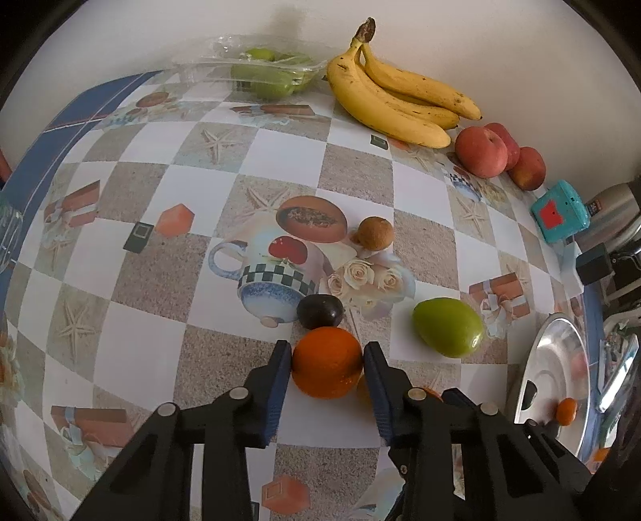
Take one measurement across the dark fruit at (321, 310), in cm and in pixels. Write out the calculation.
Physical size ≈ 2.7 cm
Opposite edges: (297, 313), (343, 308)
Size in pixels = √((343 - 297)² + (313 - 308)²) = 46 px
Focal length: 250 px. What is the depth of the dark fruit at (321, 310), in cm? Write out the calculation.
Depth = focal length · physical size / size in pixels = 250 · 2.7 / 46 = 14.7 cm
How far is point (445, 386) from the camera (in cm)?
15.7
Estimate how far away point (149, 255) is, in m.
0.141
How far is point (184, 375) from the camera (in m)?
0.123
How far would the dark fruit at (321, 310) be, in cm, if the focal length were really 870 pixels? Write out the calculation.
Depth = focal length · physical size / size in pixels = 870 · 2.7 / 46 = 51.1 cm
